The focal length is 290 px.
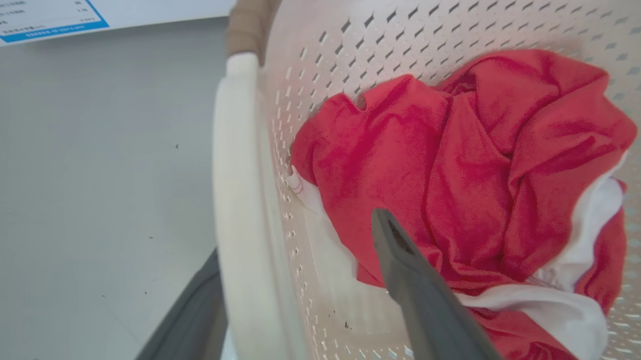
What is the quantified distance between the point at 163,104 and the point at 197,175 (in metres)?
0.062

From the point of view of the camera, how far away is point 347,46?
15.9 centimetres

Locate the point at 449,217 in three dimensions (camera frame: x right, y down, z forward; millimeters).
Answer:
(83, 24, 184)

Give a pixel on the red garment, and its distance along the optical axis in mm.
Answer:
(472,166), 181 mm

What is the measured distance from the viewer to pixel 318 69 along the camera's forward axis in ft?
0.518

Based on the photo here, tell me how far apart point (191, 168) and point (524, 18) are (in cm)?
24.6

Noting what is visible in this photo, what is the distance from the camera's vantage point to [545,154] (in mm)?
163

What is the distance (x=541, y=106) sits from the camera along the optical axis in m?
0.177

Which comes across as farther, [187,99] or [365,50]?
[187,99]

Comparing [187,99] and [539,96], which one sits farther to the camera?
[187,99]

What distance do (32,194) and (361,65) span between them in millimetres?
244

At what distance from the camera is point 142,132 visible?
217 mm

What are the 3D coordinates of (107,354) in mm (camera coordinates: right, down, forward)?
(-150, 123, 189)

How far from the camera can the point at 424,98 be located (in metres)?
0.200

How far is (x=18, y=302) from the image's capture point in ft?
0.602

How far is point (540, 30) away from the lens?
0.617 ft

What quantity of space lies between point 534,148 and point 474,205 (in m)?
0.047
